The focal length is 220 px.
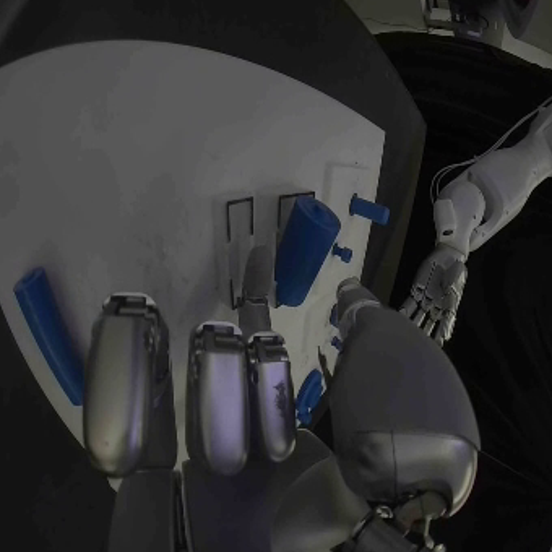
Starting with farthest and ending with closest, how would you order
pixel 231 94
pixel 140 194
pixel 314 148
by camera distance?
pixel 314 148, pixel 231 94, pixel 140 194

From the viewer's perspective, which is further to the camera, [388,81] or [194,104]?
[388,81]

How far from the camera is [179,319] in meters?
0.126

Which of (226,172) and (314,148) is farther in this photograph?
(314,148)

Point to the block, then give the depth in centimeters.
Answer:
(304, 250), 14.1 centimeters

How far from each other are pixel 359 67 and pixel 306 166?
0.447 ft

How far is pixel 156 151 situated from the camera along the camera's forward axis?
9.3 centimetres

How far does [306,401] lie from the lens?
29.6cm

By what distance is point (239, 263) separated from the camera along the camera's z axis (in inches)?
5.43

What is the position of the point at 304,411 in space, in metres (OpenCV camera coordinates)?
(0.042, 0.166, 0.306)

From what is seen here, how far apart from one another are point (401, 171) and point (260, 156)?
383 mm

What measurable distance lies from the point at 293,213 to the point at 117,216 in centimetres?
10.2

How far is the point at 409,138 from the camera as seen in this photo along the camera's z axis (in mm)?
393

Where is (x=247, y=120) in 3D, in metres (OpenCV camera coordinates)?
(-0.019, -0.078, 0.126)

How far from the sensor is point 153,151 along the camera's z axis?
0.092 meters

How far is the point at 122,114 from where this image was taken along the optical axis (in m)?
0.077

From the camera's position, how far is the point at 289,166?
0.162 meters

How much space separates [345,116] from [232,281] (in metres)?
0.177
